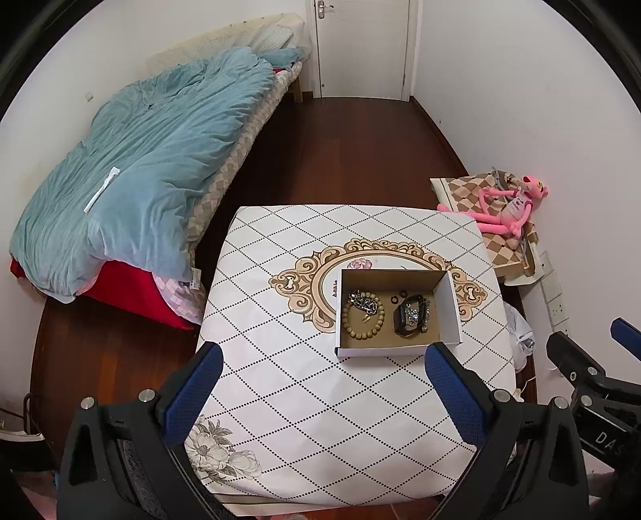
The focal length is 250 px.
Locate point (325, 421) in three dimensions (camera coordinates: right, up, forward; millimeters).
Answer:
(4, -220, 313)

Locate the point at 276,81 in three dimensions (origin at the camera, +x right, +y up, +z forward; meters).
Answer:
(-0.262, 1.088, 1.071)

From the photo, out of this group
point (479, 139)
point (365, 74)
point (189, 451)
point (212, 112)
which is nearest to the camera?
point (189, 451)

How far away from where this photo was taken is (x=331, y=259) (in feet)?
1.502

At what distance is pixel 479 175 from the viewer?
2.754ft

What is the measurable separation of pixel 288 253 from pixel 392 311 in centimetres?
22.1

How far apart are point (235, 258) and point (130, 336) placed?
0.853 m

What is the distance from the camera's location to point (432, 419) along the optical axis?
0.988ft

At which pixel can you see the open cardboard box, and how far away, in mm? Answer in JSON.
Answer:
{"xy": [396, 312], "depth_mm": 378}

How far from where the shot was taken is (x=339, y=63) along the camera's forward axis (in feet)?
5.278

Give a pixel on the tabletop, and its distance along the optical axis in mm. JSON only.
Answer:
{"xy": [320, 400], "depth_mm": 331}

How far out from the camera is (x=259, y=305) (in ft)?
1.360

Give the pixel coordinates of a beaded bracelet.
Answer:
[362,320]

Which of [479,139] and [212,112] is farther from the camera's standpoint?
[479,139]

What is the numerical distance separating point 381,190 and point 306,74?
1550mm

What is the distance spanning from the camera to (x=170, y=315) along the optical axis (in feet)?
1.887

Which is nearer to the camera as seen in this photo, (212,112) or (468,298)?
(468,298)

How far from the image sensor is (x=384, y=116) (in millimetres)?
1701

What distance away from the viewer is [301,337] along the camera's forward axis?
384 mm

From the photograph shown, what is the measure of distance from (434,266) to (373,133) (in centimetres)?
148.2
